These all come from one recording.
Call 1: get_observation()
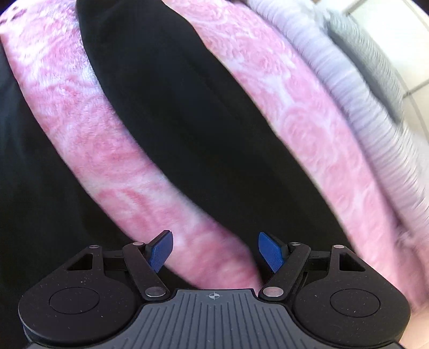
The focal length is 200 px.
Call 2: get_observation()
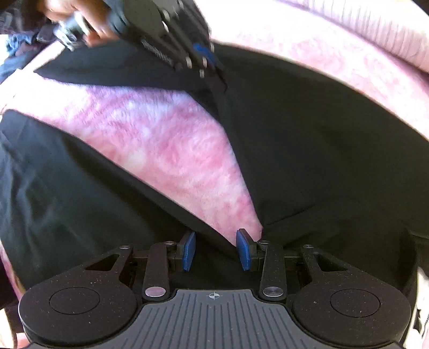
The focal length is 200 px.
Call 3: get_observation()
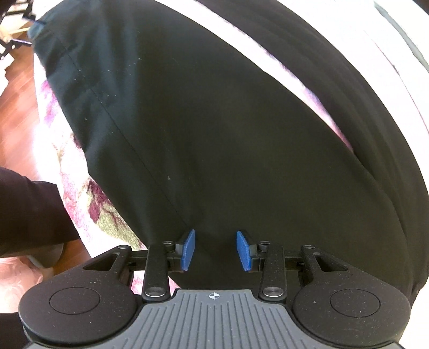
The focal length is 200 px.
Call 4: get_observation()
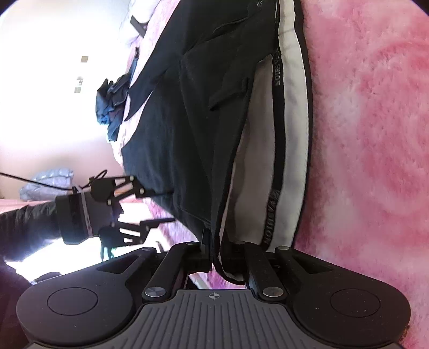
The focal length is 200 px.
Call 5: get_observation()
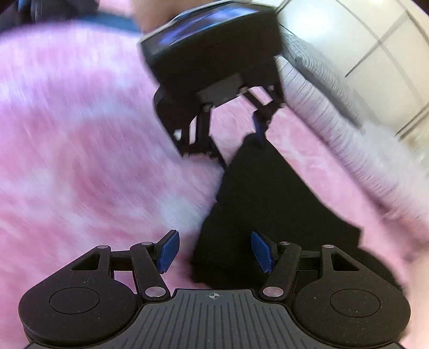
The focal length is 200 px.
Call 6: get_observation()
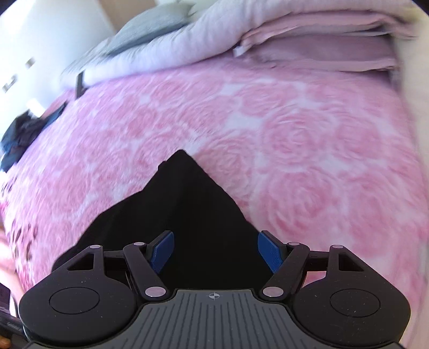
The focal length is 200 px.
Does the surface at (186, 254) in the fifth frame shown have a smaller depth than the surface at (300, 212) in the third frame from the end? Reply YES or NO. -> NO.
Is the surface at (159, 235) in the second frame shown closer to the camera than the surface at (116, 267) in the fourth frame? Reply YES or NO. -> NO.
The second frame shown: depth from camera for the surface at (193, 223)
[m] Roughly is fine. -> 0.15 metres.
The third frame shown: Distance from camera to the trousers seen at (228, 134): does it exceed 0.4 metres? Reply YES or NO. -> NO.
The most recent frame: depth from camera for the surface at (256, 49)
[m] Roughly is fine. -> 0.44 metres.
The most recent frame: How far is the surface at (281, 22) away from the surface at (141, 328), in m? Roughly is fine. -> 0.55 metres.
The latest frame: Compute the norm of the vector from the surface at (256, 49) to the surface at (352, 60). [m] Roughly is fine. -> 0.26 metres.
